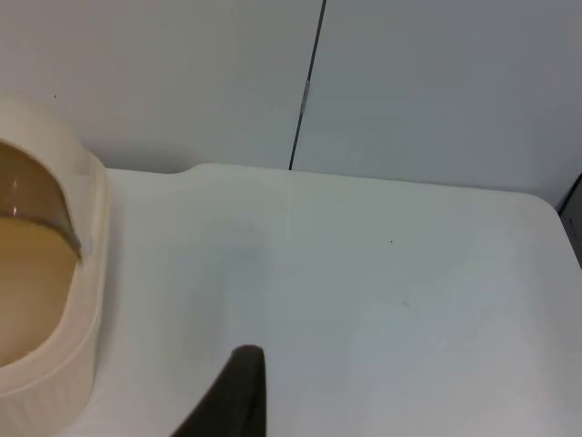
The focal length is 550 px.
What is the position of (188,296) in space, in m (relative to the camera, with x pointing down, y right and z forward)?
(0.066, -0.108, 0.594)

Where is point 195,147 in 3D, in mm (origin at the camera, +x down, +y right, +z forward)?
(-112, -121, 716)

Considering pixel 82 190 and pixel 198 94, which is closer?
pixel 82 190

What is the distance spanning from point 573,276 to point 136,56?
1.912 feet

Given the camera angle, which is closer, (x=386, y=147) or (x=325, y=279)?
(x=325, y=279)

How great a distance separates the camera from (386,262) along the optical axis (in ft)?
2.19

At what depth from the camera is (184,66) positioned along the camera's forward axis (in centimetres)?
61.7

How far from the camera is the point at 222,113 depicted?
67.0cm

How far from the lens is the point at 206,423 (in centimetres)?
8.3

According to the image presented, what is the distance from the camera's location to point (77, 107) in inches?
26.12

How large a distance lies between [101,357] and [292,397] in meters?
0.19

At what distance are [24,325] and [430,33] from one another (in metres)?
0.51

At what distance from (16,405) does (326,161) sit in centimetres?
47.0

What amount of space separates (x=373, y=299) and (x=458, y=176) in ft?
0.81

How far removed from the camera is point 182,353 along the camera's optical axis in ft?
1.81

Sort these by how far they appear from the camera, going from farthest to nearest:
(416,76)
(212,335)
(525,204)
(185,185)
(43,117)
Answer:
(525,204) → (185,185) → (416,76) → (212,335) → (43,117)

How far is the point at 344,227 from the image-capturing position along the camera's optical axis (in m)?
0.69

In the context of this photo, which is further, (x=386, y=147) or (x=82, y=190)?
(x=386, y=147)

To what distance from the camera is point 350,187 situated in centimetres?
74.3

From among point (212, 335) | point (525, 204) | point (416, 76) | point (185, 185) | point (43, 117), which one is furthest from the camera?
point (525, 204)

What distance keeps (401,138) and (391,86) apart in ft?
0.28

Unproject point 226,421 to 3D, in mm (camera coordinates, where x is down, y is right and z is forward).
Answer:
(28, -9, 83)

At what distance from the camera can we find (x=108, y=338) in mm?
549
